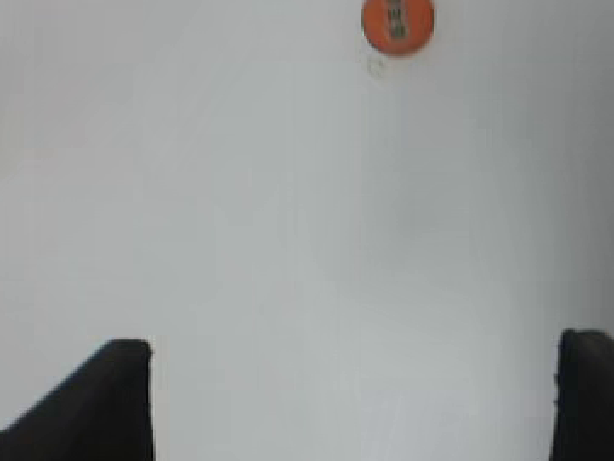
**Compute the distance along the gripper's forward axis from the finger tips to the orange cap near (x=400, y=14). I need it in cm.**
21.0 cm

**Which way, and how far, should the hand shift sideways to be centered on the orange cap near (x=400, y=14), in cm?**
2.0 cm right

